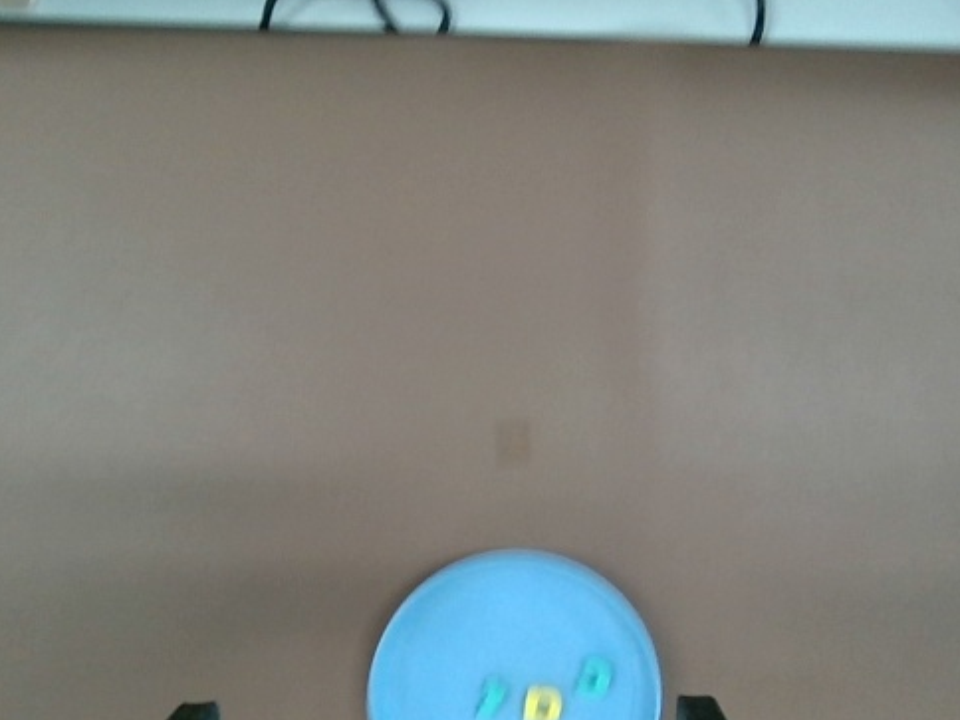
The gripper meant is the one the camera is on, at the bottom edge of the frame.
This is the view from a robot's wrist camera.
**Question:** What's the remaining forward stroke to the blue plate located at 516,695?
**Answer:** ~36.1 cm

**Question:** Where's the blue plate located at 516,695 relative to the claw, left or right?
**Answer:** right

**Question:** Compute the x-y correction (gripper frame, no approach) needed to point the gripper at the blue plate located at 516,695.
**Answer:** right by 2.0 cm, then down by 15.8 cm

